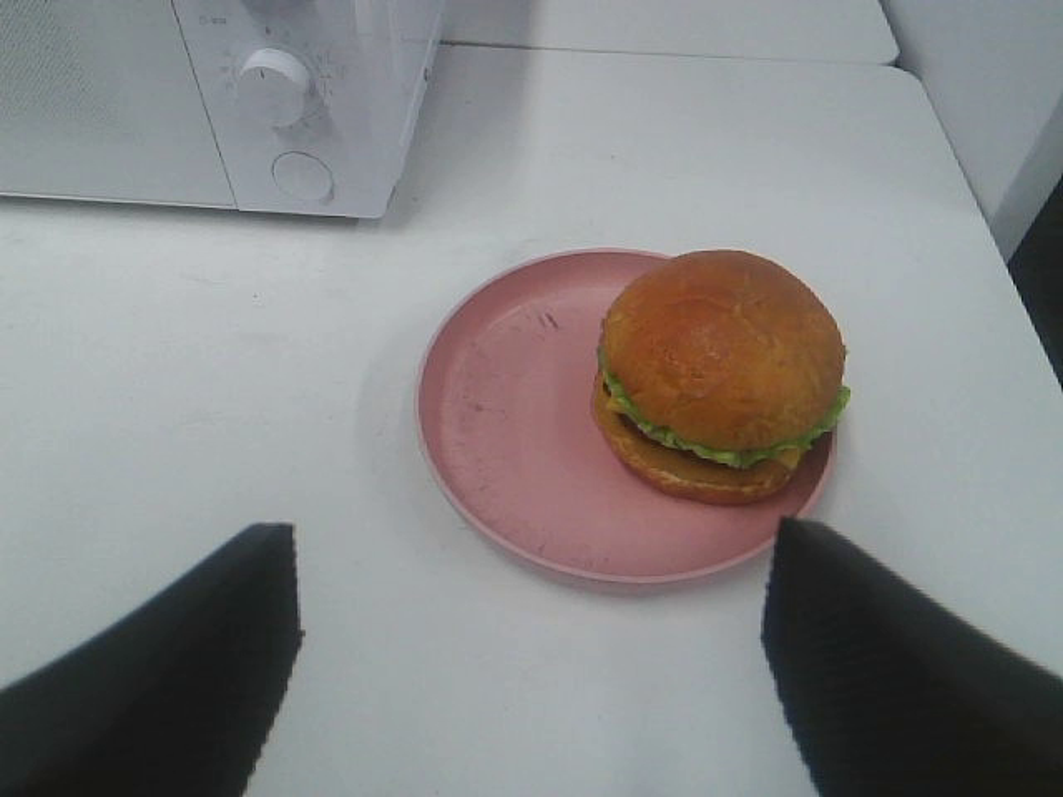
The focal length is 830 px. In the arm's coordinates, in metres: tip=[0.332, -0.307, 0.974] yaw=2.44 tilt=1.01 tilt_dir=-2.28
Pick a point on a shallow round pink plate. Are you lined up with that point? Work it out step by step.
Shallow round pink plate: at (499, 414)
Going straight down, the gripper lands: below the picture
Error right in the picture ≈ -0.006 m
Error up in the picture ≈ 0.195 m
Picture right, in the arm's axes = (cos(yaw), sin(yaw)) = (cos(2.44), sin(2.44)) = (-0.764, 0.645)
Picture up, in the arm's axes = (-sin(yaw), cos(yaw)) = (-0.645, -0.764)
Move = error right * picture right + error up * picture up = -0.006 * (-0.764, 0.645) + 0.195 * (-0.645, -0.764) = (-0.121, -0.153) m
New position = tip + move = (0.332, -0.307) + (-0.121, -0.153) = (0.211, -0.460) m
Length of the move = sqrt((-0.121)^2 + (-0.153)^2) = 0.195 m
Lined up (within 0.02 m)? 0.195 >= 0.02, so no
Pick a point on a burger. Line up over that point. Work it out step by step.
Burger: at (721, 376)
Going straight down, the gripper lands: below the picture
Error right in the picture ≈ 0.085 m
Error up in the picture ≈ 0.155 m
Picture right, in the arm's axes = (cos(yaw), sin(yaw)) = (cos(2.44), sin(2.44)) = (-0.764, 0.645)
Picture up, in the arm's axes = (-sin(yaw), cos(yaw)) = (-0.645, -0.764)
Move = error right * picture right + error up * picture up = 0.085 * (-0.764, 0.645) + 0.155 * (-0.645, -0.764) = (-0.165, -0.064) m
New position = tip + move = (0.332, -0.307) + (-0.165, -0.064) = (0.167, -0.371) m
Length of the move = sqrt((-0.165)^2 + (-0.064)^2) = 0.177 m
Already lined up (within 0.02 m)? 0.177 >= 0.02, so no
